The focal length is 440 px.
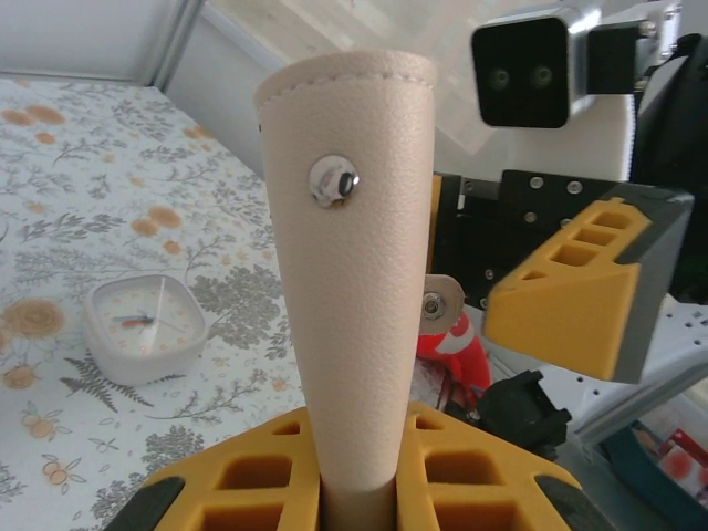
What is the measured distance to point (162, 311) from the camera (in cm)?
38.9

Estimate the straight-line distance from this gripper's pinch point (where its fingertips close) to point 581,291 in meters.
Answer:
0.07

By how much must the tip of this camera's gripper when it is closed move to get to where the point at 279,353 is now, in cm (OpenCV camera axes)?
(-8.0, 6.4, 39.6)

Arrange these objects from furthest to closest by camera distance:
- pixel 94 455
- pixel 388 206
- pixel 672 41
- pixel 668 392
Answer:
pixel 668 392
pixel 94 455
pixel 672 41
pixel 388 206

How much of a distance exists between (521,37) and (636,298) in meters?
0.11

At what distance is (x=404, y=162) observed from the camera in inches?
2.16

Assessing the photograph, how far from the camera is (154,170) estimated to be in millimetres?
599

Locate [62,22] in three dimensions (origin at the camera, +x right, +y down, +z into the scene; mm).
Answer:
(-425, -361, 640)

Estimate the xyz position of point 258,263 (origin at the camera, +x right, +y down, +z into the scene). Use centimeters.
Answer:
(-12.2, -0.3, 58.7)

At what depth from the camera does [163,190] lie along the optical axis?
1.902 ft

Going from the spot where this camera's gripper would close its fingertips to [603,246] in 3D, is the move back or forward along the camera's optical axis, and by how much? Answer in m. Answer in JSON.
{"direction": "forward", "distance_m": 0.038}

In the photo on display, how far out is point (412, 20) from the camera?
70.0 cm

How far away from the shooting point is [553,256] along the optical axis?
0.13 metres

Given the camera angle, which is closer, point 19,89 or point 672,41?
point 672,41

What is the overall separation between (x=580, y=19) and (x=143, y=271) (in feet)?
1.44

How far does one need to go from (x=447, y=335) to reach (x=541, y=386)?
0.505 ft

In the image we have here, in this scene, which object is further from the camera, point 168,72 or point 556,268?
point 168,72

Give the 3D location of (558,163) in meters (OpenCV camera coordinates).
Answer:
(0.087, -0.043, 0.179)

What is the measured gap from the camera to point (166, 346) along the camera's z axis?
36.7 centimetres

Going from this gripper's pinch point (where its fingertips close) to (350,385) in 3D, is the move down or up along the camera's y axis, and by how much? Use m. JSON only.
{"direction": "up", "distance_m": 0.019}

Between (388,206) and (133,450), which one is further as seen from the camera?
(133,450)

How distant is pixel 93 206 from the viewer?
1.584 ft

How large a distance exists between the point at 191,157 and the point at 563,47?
62.8 centimetres

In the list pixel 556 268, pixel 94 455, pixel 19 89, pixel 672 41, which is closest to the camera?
pixel 556 268

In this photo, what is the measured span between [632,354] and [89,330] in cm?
36.4

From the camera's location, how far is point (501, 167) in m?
0.72

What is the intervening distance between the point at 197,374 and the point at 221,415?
0.05 metres
